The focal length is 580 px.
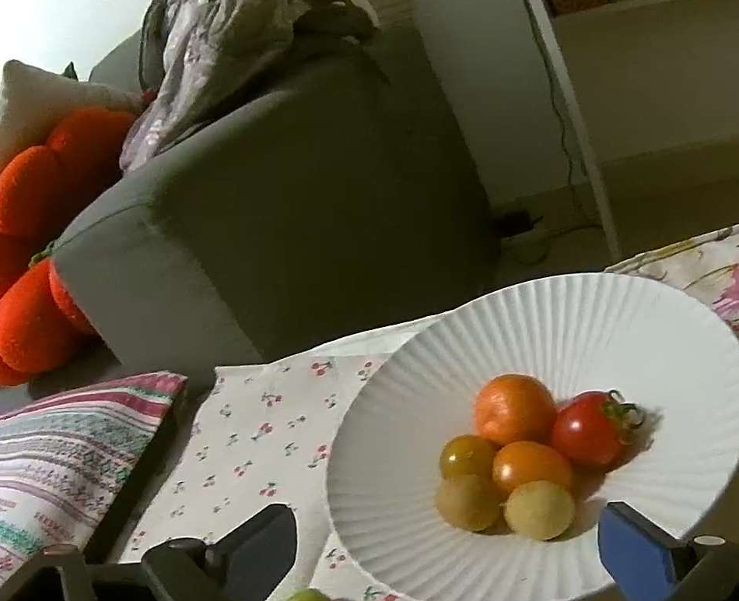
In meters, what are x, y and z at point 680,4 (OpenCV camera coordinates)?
(0.579, -0.612, 0.914)

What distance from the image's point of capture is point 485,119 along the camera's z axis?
1.14 m

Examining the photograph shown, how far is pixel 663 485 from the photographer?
20.2 cm

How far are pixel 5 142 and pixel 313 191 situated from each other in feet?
1.59

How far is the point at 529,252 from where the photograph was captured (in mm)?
1152

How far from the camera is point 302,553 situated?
0.30m

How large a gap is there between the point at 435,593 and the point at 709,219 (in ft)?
3.44

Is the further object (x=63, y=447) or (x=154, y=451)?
(x=154, y=451)

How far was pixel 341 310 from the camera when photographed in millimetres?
596

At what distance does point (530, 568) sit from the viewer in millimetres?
202

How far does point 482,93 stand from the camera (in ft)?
3.65

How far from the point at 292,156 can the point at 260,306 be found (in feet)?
0.56

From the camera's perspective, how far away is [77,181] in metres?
0.73

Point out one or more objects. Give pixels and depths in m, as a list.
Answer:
- plate (530, 316): 0.333 m

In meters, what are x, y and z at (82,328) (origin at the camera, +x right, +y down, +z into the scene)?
(-0.330, 0.023, 0.606)

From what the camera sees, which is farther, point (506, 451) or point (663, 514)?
point (506, 451)

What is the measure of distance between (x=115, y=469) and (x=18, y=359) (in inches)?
11.18

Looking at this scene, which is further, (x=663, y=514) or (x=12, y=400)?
(x=12, y=400)
